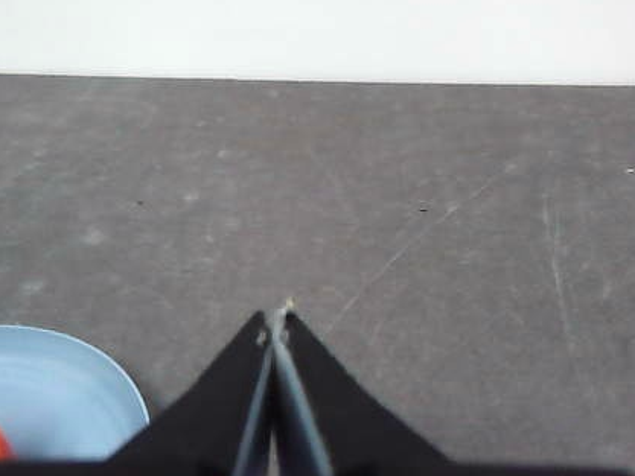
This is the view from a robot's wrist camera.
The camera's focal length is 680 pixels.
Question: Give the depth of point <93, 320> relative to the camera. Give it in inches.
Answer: About 16.5 inches.

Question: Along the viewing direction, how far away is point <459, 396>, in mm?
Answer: About 381 millimeters.

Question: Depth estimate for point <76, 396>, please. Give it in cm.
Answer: About 35.8 centimeters.

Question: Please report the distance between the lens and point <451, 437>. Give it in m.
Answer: About 0.358 meters.

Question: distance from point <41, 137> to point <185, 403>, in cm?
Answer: About 60.0 centimeters.

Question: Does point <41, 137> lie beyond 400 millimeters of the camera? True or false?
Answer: True.

